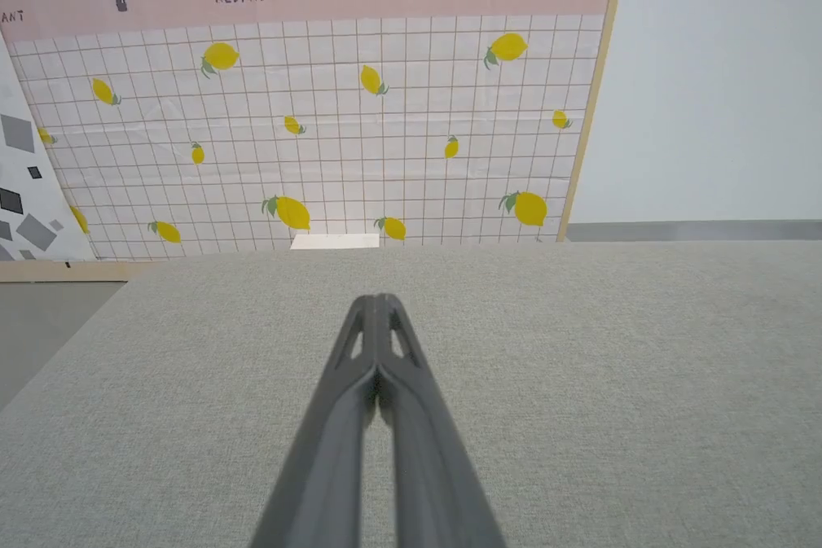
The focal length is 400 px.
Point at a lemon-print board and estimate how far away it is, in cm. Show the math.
Position in the image: (248, 124)
Edge pixels: (38, 130), (586, 130)
Span in pixels = 586 − 38 = 548 px
Real span ≈ 123.7 cm
Distance from the camera = focal length × real span / span in pixels = 400 × 123.7 / 548 = 90.3 cm
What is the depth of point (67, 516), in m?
0.23
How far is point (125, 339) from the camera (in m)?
0.37
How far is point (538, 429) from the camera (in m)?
0.26
